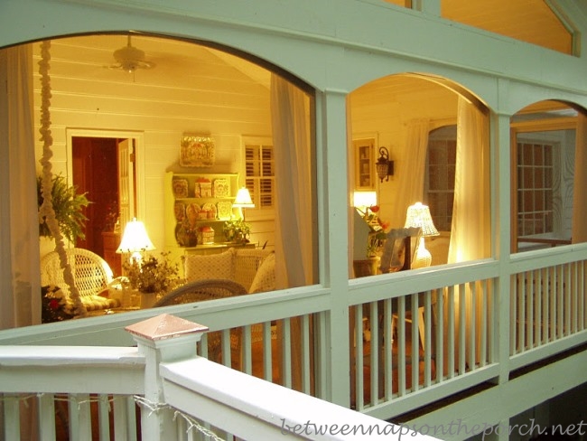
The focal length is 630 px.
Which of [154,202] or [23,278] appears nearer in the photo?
[23,278]

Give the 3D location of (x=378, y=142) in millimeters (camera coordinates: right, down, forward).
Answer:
(1159, -1061, 8523)

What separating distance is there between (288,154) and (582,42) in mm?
3533

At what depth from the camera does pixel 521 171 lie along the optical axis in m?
7.32

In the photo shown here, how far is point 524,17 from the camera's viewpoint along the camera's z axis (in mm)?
6270

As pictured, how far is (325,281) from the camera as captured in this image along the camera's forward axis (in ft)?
11.1

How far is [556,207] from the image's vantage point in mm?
7359

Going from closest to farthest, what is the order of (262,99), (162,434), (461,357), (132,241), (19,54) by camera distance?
(162,434)
(19,54)
(461,357)
(132,241)
(262,99)

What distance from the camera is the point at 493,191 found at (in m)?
4.48

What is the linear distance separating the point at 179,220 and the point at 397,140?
9.96ft

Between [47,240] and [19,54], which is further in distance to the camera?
[47,240]

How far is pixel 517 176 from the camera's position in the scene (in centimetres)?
727

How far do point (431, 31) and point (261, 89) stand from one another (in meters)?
4.76

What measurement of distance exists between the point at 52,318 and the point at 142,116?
14.7 feet

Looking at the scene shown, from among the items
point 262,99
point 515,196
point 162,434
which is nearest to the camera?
point 162,434

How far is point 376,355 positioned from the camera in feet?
12.2

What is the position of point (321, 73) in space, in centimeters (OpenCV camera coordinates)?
(15, -78, 334)

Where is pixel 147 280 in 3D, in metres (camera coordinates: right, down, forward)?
(-1.06, 0.44, 4.57)

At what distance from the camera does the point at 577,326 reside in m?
5.47

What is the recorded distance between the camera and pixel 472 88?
4320 millimetres

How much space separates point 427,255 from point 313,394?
2451 mm

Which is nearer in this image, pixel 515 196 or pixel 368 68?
pixel 368 68

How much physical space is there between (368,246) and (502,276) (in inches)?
59.9
